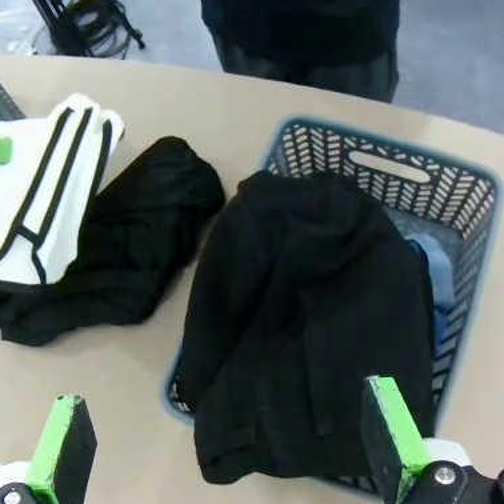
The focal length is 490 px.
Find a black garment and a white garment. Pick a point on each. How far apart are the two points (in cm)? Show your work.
Black garment: pixel (312, 296), depth: about 34.7 cm
White garment: pixel (4, 228), depth: about 40.1 cm
Gap across the image: about 27.3 cm
Depth gap = 40.1 - 34.7 = 5.4 cm
Distance = sqrt(gap across the image^2 + depth gap^2) = sqrt(27.3^2 + 5.4^2) = 27.8 cm
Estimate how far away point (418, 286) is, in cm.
34.5
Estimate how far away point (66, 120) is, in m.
0.428
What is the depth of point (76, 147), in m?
0.430
